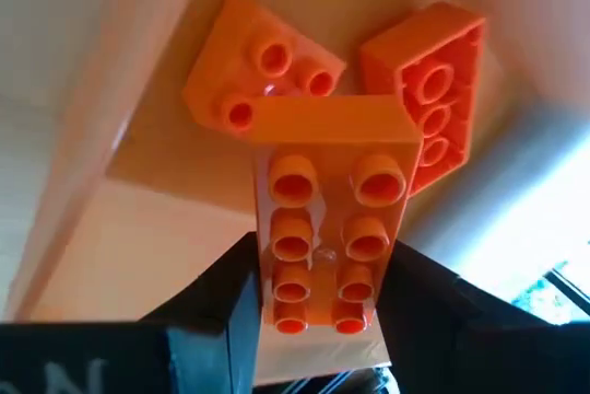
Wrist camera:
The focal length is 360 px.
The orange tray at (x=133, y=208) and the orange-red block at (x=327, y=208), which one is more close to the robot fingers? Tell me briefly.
Nearer: the orange-red block

